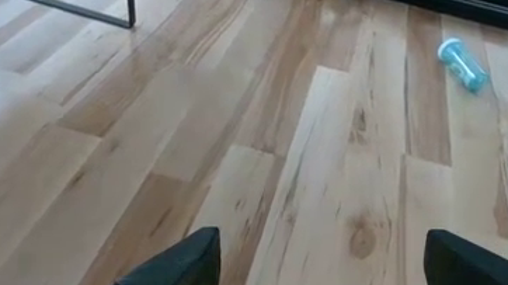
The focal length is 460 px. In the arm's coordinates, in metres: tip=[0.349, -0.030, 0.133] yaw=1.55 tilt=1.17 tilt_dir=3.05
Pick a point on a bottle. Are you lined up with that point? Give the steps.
Bottle: at (453, 55)
Going straight down, the gripper lands: below the picture
Offset right in the picture ≈ 0.185 m
Offset up in the picture ≈ 0.370 m
Picture right, in the arm's axes = (cos(yaw), sin(yaw)) = (cos(1.55), sin(1.55)) = (0.021, 1.000)
Picture up, in the arm's axes = (-sin(yaw), cos(yaw)) = (-1.000, 0.021)
Move = offset right × picture right + offset up × picture up = 0.185 × (0.021, 1.000) + 0.370 × (-1.000, 0.021) = (-0.366, 0.193) m
New position = tip + move = (0.349, -0.030) + (-0.366, 0.193) = (-0.017, 0.163) m
Length of the move = √((-0.366)² + 0.193²) = 0.414 m
Lined up (within 0.02 m)? 0.414 ≥ 0.02, so no
